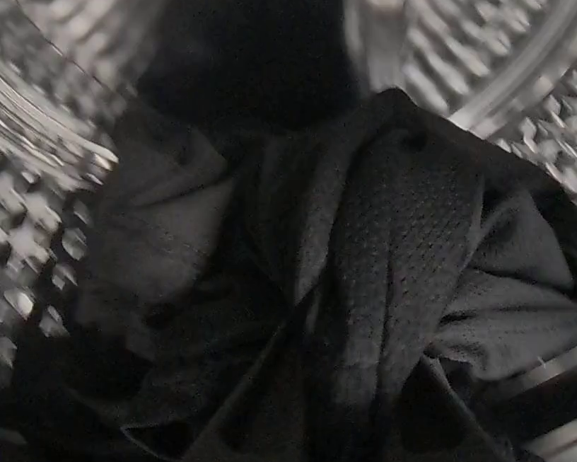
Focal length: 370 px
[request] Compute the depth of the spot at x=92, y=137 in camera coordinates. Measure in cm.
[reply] ~25.3 cm
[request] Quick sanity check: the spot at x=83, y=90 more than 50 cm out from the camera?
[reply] no
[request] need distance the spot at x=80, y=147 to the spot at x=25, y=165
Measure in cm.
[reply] ~4.3 cm
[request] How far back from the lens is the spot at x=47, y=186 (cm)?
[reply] ~23.8 cm
